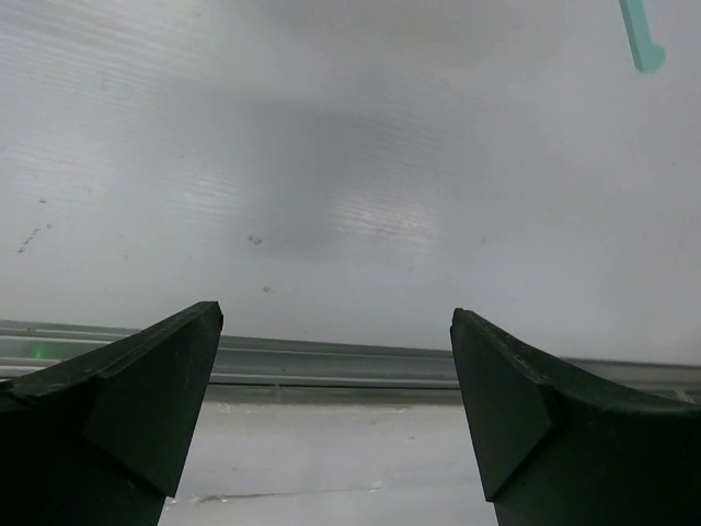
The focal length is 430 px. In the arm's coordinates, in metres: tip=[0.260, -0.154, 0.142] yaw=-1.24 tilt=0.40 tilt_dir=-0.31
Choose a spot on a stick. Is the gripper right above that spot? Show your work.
Stick: pixel (641, 38)
Going straight down, the gripper lands at: (288, 178)
Gap right in the picture ≈ 0.215 m
Gap up in the picture ≈ 0.073 m
Picture right, in the arm's axes = (cos(yaw), sin(yaw)) = (cos(-1.24), sin(-1.24)) = (0.325, -0.946)
Picture up, in the arm's axes = (-sin(yaw), cos(yaw)) = (0.946, 0.325)
Move = gap right * picture right + gap up * picture up = 0.215 * (0.325, -0.946) + 0.073 * (0.946, 0.325) = (0.139, -0.180) m
Goal = tip + move = (0.260, -0.154) + (0.139, -0.180) = (0.399, -0.334) m
Distance to move = sqrt(0.139^2 + (-0.180)^2) = 0.227 m
Lined up (within 0.02 m)? 0.227 >= 0.02, so no
